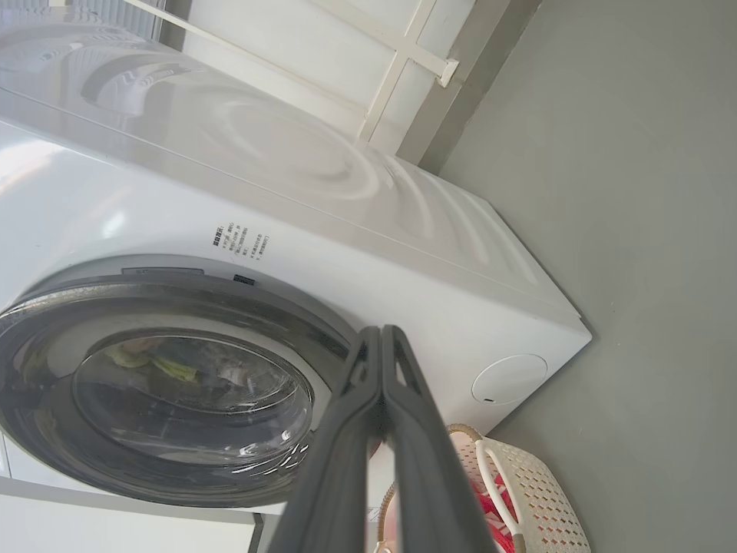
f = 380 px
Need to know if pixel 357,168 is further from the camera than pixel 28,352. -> Yes.
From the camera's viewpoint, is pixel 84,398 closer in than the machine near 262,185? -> No.
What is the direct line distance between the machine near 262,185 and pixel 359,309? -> 6.2 inches.
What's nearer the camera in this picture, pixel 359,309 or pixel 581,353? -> Pixel 359,309.
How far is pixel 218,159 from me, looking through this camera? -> 14.2 inches.
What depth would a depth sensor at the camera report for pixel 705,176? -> 15.8 inches.
